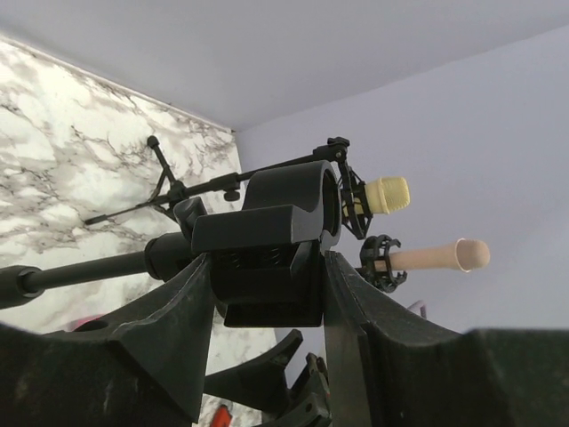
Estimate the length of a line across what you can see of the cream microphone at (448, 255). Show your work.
Actual span ≈ 16.0 cm
Edges: (389, 255), (489, 255)
Span in the image = 489 - 389 = 100 px
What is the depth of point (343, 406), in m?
0.091
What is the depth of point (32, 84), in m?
0.390
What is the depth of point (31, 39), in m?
0.397
